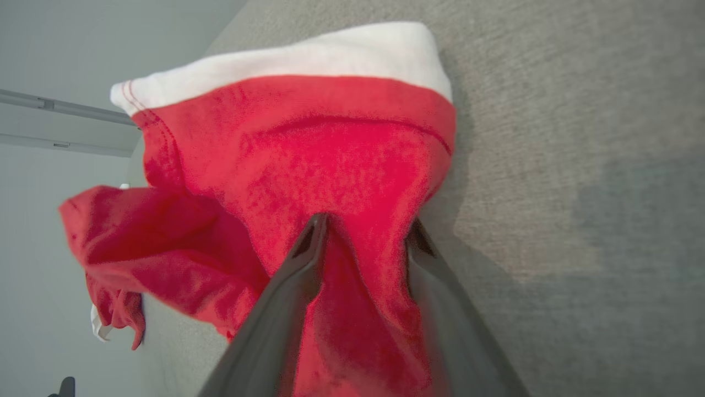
- At what distance from the camera does the spot at pixel (565,132) appear? Give it in mm. Return JSON.
- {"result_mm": 83}
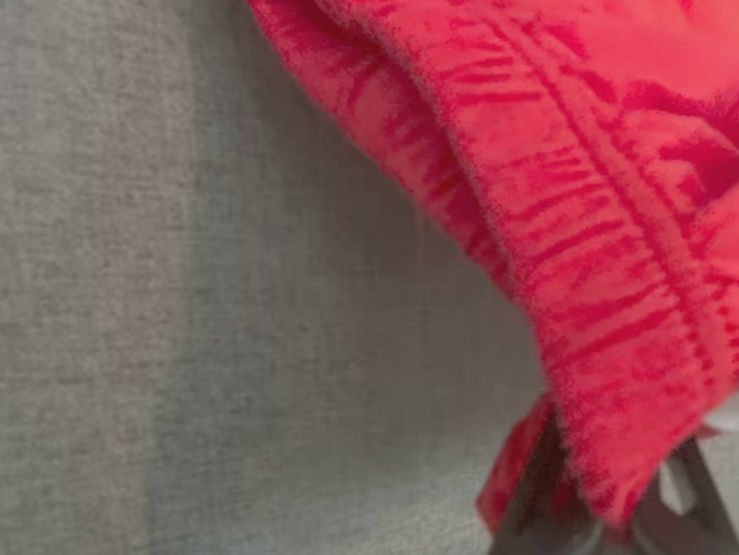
- At what distance from the camera does the spot at pixel (494,414) appear? Give it in mm. Return JSON.
- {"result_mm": 181}
